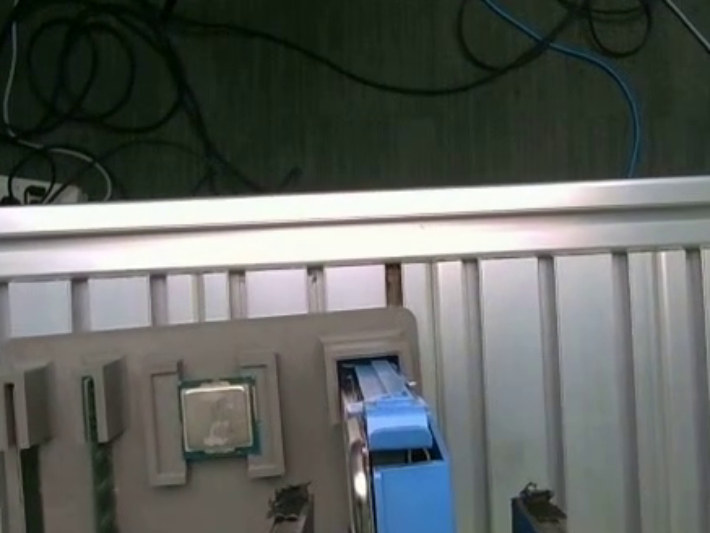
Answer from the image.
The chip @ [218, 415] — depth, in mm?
302 millimeters.
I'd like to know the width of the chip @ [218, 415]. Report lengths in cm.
3.5 centimeters.
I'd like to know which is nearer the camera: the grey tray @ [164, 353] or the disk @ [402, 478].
The disk.
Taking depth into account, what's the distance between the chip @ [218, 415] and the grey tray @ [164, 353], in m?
0.041 meters.
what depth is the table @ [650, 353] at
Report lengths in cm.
33.3 centimeters.
